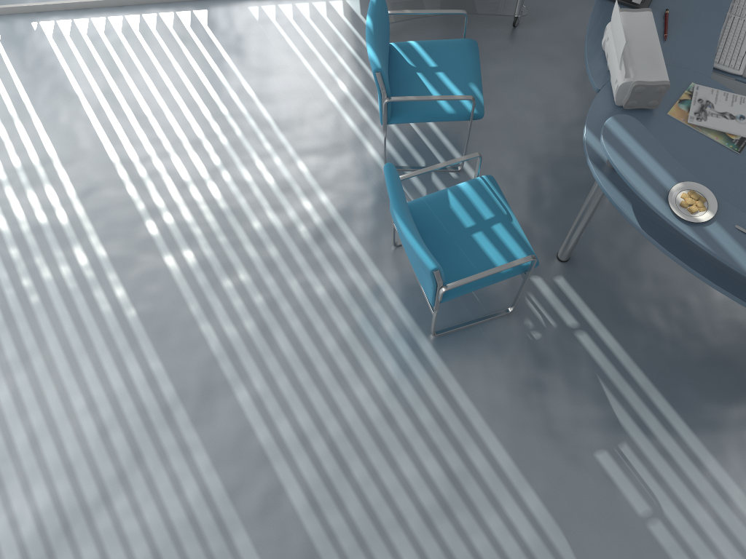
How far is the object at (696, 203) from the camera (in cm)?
214.5
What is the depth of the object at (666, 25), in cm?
267.6
